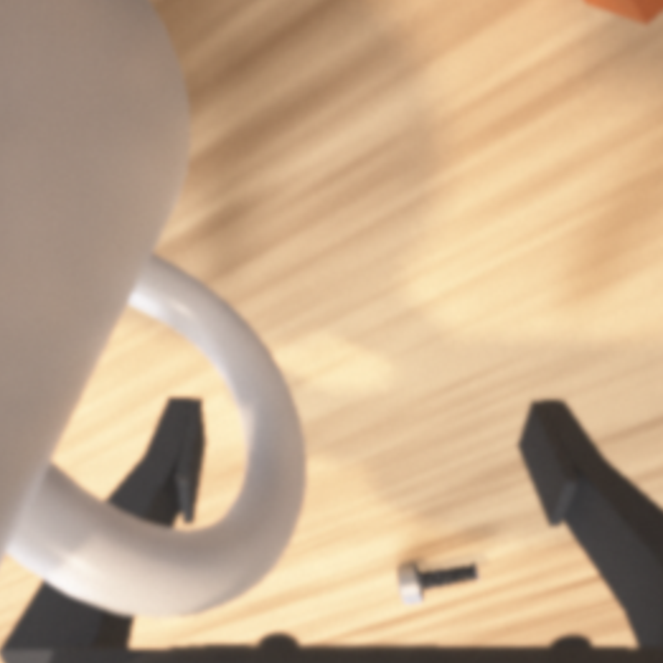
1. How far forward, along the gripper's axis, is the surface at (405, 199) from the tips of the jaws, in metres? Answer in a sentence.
The approach depth from the fingertips to the surface at (405, 199) is about 0.018 m.
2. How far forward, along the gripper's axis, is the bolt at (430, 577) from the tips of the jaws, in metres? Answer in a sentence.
The approach depth from the fingertips to the bolt at (430, 577) is about 0.009 m.
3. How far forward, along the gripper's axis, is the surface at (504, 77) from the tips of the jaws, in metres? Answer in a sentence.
The approach depth from the fingertips to the surface at (504, 77) is about 0.018 m.
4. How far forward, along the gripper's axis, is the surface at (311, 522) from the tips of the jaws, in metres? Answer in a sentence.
The approach depth from the fingertips to the surface at (311, 522) is about 0.017 m.
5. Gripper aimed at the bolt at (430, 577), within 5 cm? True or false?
False
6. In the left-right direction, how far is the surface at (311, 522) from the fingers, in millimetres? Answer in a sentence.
To line the gripper up with the surface at (311, 522), it needs to move 10 mm to the left.
